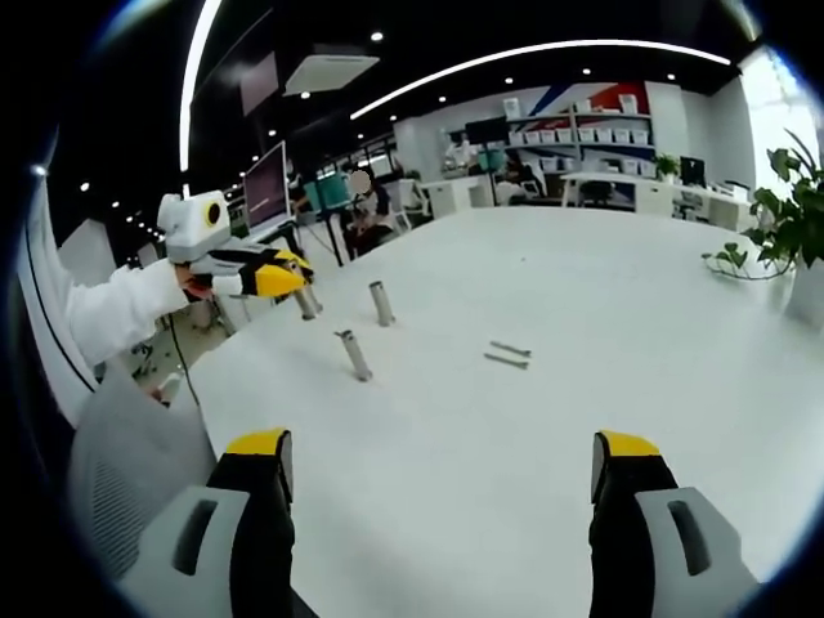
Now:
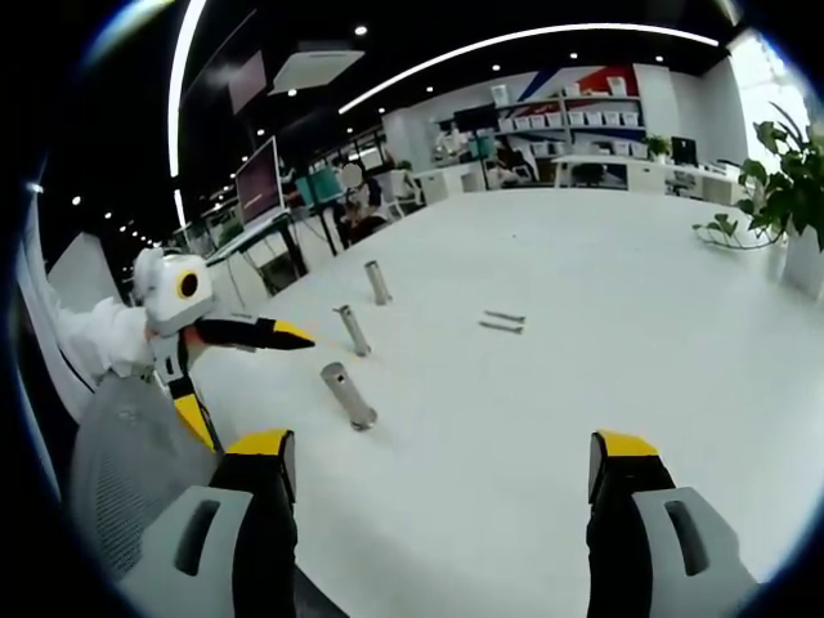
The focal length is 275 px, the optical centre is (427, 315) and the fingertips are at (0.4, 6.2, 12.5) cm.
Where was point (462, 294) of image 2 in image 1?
[467, 319]
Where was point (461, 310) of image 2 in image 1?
[465, 338]
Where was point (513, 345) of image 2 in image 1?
[517, 379]
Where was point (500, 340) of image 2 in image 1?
[504, 372]
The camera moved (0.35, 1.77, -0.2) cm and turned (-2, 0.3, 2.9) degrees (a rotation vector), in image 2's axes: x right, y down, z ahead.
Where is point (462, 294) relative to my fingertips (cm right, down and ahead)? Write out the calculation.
Match in image 1: (467, 319)
Lens distortion: small
Corrected for the turn = (467, 319) rotated by (2, -0.3, -2.9) degrees = (465, 307)
Parallax in y = 307 - 294 = 13 px
Pixels from centre = 307 - 315 = -8 px
Depth = (focal length · move down - pixels from centre · move ahead) / parallax = (275 · 1.77 - (-8) · (-0.2)) / 13 = (486.75 - 1.6) / 13 = 485.15 / 13 = 37.3 cm
Right of the camera ≈ 4.9 cm
Down from the camera ≈ -2.9 cm
From the fingertips = (right, down, depth) - fingertips = (4.9, -2.9, 37.3) - (0.4, 6.2, 12.5) = (4.5, -9.1, 24.8) cm
Is that point where the fingertips would close? no
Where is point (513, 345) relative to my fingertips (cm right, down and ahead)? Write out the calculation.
Match in image 1: (517, 379)
Lens distortion: too large to triangulate
Depth ≈ 26.2 cm
Right of the camera ≈ 8.5 cm
Down from the camera ≈ 3.0 cm
From the fingertips = (right, down, depth) - fingertips = (8.5, 3.0, 26.2) - (0.4, 6.2, 12.5) = (8.1, -3.2, 13.7) cm
Is that point where the fingertips would close? no
